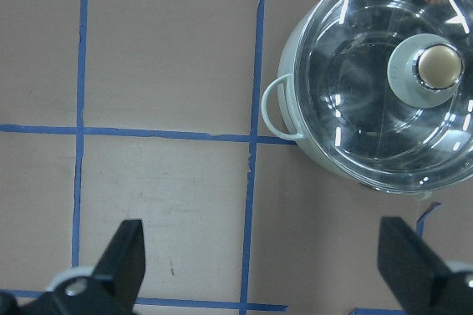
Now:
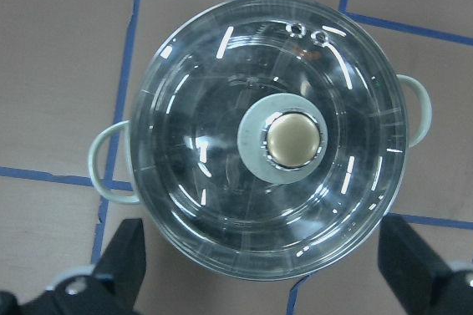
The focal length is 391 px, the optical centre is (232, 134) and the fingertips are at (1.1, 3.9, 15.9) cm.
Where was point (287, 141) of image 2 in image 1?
[436, 68]
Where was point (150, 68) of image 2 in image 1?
[306, 30]
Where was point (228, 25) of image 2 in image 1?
out of view
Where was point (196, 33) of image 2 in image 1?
out of view
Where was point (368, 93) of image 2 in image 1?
out of view
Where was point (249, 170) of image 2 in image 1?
[398, 99]
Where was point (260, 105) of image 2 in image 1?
[402, 46]
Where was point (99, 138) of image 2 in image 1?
[268, 90]
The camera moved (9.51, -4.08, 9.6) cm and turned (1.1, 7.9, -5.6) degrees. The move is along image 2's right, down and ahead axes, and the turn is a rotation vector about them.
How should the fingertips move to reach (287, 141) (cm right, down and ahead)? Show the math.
Match in image 1: (436, 68)
Lens distortion: small
Corrected for the turn = (436, 68) rotated by (-1.1, -7.9, 5.6) degrees = (376, 96)
Parallax in x = 376 - 287 = 89 px
Pixels from centre = 376 - 232 = 144 px
Depth = (focal length * move right - pixels from centre * move ahead) / parallax = (391 * 9.51 - 144 * 9.6) / 89 = (3718.41 - 1382.4) / 89 = 2336.01 / 89 = 26.2 cm
Right of the camera = (x - centre x) * depth / focal length = (287 - 232) * 26.2 / 391 = 3.7 cm
Down from the camera = (y - centre y) * depth / focal length = (141 - 134) * 26.2 / 391 = 0.5 cm
From the fingertips = (right, down, depth) - fingertips = (3.7, 0.5, 26.2) - (1.1, 3.9, 15.9) = (2.6, -3.4, 10.3) cm
Between the fingers? no
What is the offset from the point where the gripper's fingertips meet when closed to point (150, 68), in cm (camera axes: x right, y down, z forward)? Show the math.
Match in image 1: (306, 30)
Lens distortion: small
Corrected for the turn = (306, 30) rotated by (-1.1, -7.9, 5.6) degrees = (260, 45)
Parallax in x = 260 - 150 = 110 px
Pixels from centre = 260 - 232 = 28 px
Depth = (focal length * move right - pixels from centre * move ahead) / parallax = (391 * 9.51 - 28 * 9.6) / 110 = (3718.41 - 268.8) / 110 = 3449.61 / 110 = 31.4 cm
Right of the camera = (x - centre x) * depth / focal length = (150 - 232) * 31.4 / 391 = -6.6 cm
Down from the camera = (y - centre y) * depth / focal length = (68 - 134) * 31.4 / 391 = -5.3 cm
From the fingertips = (right, down, depth) - fingertips = (-6.6, -5.3, 31.4) - (1.1, 3.9, 15.9) = (-7.7, -9.2, 15.5) cm
Between the fingers? no
